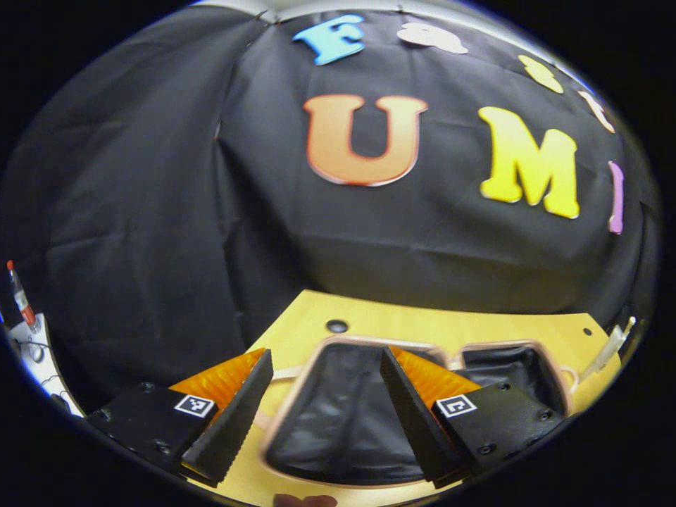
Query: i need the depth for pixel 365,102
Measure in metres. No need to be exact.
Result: Approximately 0.42 metres.
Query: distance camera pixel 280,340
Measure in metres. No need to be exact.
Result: Approximately 0.37 metres.
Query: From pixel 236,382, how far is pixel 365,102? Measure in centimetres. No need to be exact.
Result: Approximately 60 centimetres.
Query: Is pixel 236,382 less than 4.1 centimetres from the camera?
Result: Nope.
